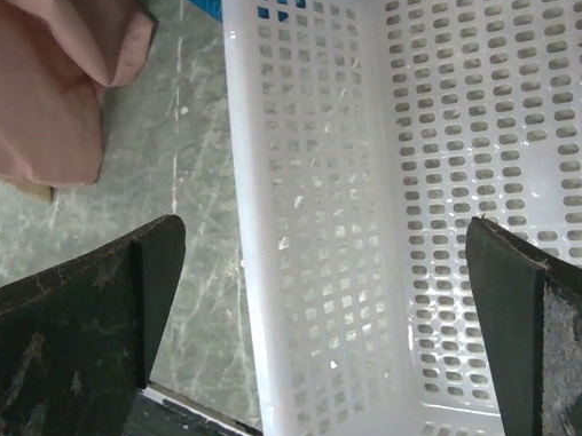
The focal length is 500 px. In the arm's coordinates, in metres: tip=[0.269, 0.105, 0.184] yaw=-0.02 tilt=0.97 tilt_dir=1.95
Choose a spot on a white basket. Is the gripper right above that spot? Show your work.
White basket: at (521, 57)
Spot straight below the gripper: (483, 193)
Error right in the image ~ 0.022 m
Error up in the image ~ 0.079 m
Image right, in the arm's axes = (cos(yaw), sin(yaw)) = (cos(-0.02), sin(-0.02)) = (1.000, -0.020)
Image up, in the arm's axes = (-sin(yaw), cos(yaw)) = (0.020, 1.000)
Move = error right * image right + error up * image up = 0.022 * (1.000, -0.020) + 0.079 * (0.020, 1.000) = (0.024, 0.079) m
New position = tip + move = (0.269, 0.105) + (0.024, 0.079) = (0.293, 0.184) m
Length of the move = sqrt(0.024**2 + 0.079**2) = 0.083 m
Lined up (within 0.02 m)? 0.083 >= 0.02, so no
